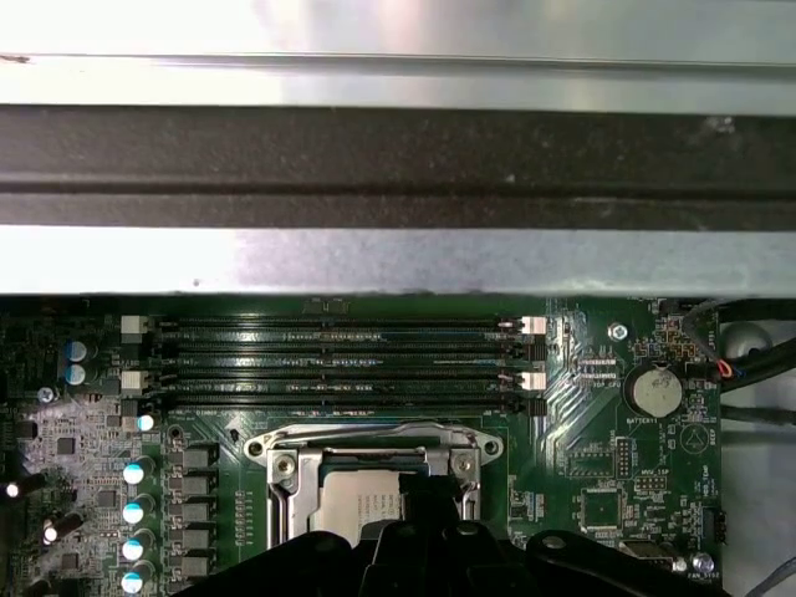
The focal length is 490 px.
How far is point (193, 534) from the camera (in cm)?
18.7
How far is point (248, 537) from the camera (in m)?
0.19
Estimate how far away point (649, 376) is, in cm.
19.4
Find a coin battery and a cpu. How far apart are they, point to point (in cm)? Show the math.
Coin battery: at (653, 389), depth ≈ 19.4 cm
Cpu: at (355, 510), depth ≈ 18.7 cm
Gap in the image plane ≈ 12.6 cm
Depth gap = 19.4 - 18.7 = 0.7 cm
Straight-line distance = √(gap in the image plane² + depth gap²) = √(12.6² + 0.7²) = 12.6 cm
